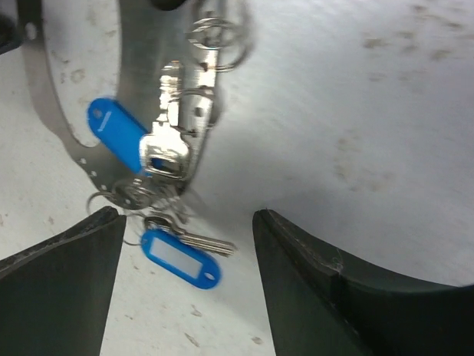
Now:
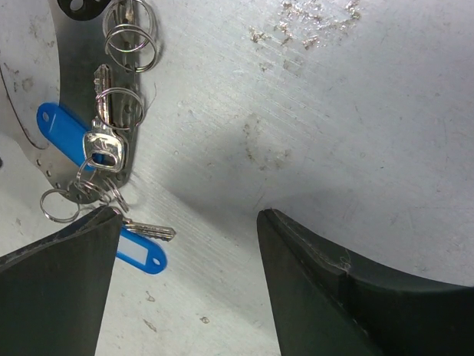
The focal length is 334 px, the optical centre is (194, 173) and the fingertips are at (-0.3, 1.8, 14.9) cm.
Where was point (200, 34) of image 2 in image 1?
[300, 35]
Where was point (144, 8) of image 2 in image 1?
[235, 0]
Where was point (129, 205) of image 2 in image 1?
[187, 216]
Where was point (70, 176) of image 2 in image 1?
[117, 179]
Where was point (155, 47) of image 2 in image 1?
[241, 45]
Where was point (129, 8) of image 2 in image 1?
out of view
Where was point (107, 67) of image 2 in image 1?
[179, 64]
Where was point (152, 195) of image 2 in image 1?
[215, 206]
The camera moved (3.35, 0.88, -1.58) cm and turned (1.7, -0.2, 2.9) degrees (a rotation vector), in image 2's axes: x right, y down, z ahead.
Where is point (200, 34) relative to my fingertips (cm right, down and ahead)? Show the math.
Same point in image 1: (300, 35)
Lens distortion: small
Without the rotation = (300, 35) rotated by (-1.7, 0.2, -2.9) degrees = (293, 41)
Disparity in x = 293 - 200 = 93 px
Pixels from centre = 293 - 194 = 99 px
Depth = (focal length * move right - pixels from centre * move ahead) / disparity = (334 * 3.35 - 99 * (-1.58)) / 93 = (1118.9 - (-156.42)) / 93 = 1275.32 / 93 = 13.7 cm
Right of the camera = (x - centre x) * depth / focal length = (200 - 194) * 13.7 / 334 = 0.2 cm
Down from the camera = (y - centre y) * depth / focal length = (34 - 173) * 13.7 / 334 = -5.7 cm
From the fingertips = (right, down, depth) - fingertips = (0.2, -5.7, 13.7) - (-0.3, 1.8, 14.9) = (0.5, -7.5, -1.2) cm
Between the fingers? no
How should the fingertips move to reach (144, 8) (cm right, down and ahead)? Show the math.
Same point in image 1: (235, 0)
Lens distortion: small
Without the rotation = (235, 0) rotated by (-1.7, 0.2, -2.9) degrees = (227, 10)
Disparity in x = 227 - 144 = 83 px
Pixels from centre = 227 - 194 = 33 px
Depth = (focal length * move right - pixels from centre * move ahead) / disparity = (334 * 3.35 - 33 * (-1.58)) / 83 = (1118.9 - (-52.14)) / 83 = 1171.04 / 83 = 14.1 cm
Right of the camera = (x - centre x) * depth / focal length = (144 - 194) * 14.1 / 334 = -2.1 cm
Down from the camera = (y - centre y) * depth / focal length = (8 - 173) * 14.1 / 334 = -7.0 cm
From the fingertips = (right, down, depth) - fingertips = (-2.1, -7.0, 14.1) - (-0.3, 1.8, 14.9) = (-1.8, -8.8, -0.8) cm
Between the fingers? no
